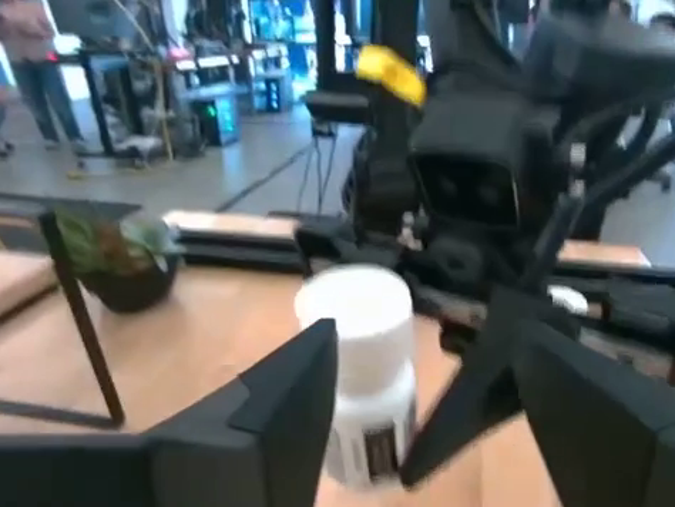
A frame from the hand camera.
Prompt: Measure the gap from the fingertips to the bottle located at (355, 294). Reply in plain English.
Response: The bottle located at (355, 294) sits 0.035 metres from the gripper's fingertips.

